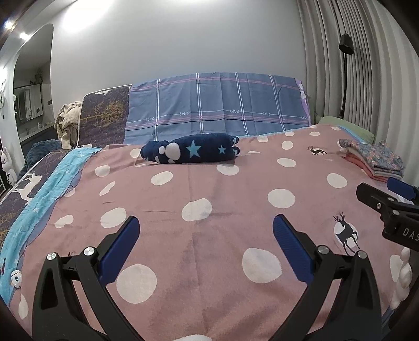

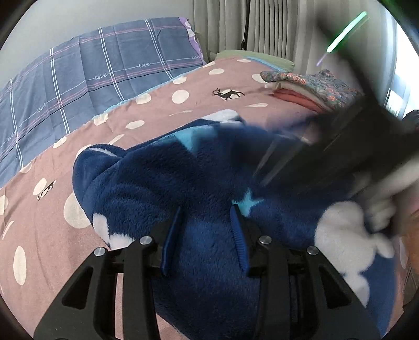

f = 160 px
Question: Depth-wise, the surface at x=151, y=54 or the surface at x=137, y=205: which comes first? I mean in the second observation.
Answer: surface at x=137, y=205

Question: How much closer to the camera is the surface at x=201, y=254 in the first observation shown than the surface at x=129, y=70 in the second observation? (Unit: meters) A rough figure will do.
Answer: 0.42

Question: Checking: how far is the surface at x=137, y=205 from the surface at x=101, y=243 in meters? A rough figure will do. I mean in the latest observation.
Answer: 0.10

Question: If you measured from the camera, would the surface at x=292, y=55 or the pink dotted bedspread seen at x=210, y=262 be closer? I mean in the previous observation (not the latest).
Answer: pink dotted bedspread seen at x=210, y=262

